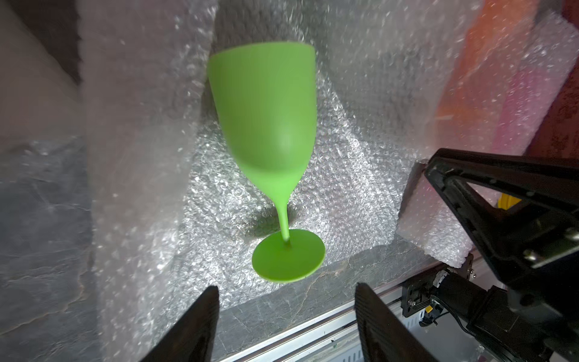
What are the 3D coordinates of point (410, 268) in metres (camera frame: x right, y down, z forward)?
(0.223, 0.150, 0.367)

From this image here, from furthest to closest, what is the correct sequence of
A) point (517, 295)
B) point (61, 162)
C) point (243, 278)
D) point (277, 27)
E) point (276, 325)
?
point (276, 325), point (243, 278), point (277, 27), point (61, 162), point (517, 295)

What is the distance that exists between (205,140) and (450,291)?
457 mm

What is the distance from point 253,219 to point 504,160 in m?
0.205

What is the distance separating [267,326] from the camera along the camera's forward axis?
0.266 m

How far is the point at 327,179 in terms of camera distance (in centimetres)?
24.5

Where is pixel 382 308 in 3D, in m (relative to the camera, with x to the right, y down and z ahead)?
(0.036, 0.045, 0.076)

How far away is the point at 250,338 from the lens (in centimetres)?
25.9

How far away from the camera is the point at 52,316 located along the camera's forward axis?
17.3cm

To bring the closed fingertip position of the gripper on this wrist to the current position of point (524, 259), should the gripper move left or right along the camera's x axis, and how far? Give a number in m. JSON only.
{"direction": "right", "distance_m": 0.138}

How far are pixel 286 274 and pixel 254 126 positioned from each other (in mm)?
121

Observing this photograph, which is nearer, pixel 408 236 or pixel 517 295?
pixel 517 295

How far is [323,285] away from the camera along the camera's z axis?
11.37 inches

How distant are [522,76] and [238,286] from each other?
1.375 feet

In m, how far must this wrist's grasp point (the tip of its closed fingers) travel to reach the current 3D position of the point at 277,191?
0.084

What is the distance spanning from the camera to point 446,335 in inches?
18.82

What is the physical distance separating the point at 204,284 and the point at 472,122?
1.113 feet

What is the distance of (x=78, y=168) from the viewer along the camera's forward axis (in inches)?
6.25

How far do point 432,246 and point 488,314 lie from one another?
160mm

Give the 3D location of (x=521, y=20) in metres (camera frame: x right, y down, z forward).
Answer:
(0.248, -0.157, 0.215)

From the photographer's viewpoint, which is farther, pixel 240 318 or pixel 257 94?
pixel 240 318

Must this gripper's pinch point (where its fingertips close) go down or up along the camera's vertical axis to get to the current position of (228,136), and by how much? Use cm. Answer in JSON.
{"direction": "up", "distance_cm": 8.0}

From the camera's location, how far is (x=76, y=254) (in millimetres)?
170

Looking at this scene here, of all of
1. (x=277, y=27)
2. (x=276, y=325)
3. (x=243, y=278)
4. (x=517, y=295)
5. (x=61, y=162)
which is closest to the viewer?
(x=517, y=295)

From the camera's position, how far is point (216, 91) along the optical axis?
5.58 inches

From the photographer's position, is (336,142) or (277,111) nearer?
(277,111)

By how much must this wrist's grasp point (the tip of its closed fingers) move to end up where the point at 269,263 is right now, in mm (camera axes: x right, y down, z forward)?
(-17, 23, 95)
